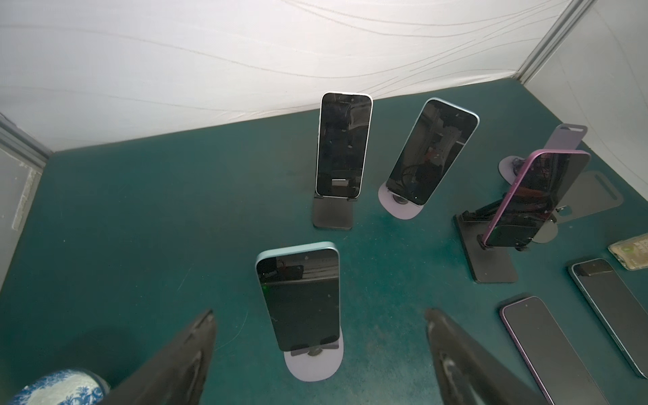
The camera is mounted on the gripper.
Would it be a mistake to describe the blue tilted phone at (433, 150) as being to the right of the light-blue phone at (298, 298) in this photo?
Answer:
No.
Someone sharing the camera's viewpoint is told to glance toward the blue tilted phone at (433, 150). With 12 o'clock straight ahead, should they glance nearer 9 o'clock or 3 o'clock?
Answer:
3 o'clock.
